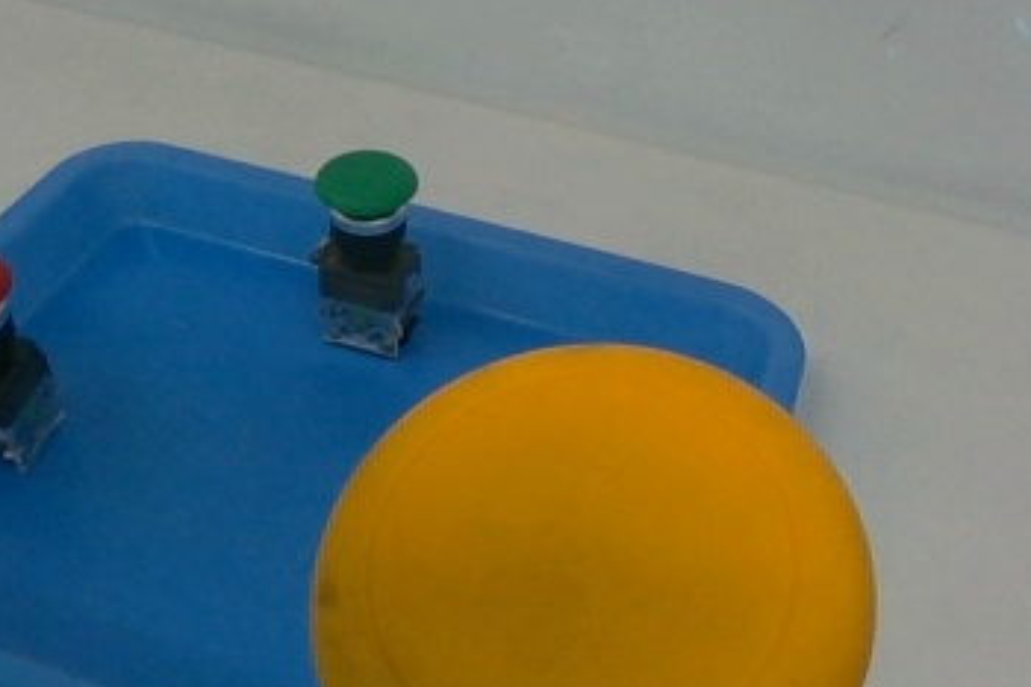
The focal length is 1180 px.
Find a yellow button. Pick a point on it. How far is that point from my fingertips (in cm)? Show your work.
Where the fingertips would meet: at (580, 664), depth: about 10.1 cm
Yellow button: at (593, 605), depth: about 7.0 cm
Forward = object depth - fingertip depth = 7.0 - 10.1 = -3.1 cm
Right of the fingertips: about -0.2 cm
Down from the fingertips: about -1.0 cm
Total distance = sqrt(forward^2 + right^2 + down^2) = sqrt((-3.1)^2 + (-0.2)^2 + (-1.0)^2) = 3.3 cm
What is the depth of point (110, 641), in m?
0.36
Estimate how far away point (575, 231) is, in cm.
53.3
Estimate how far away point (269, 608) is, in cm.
37.5
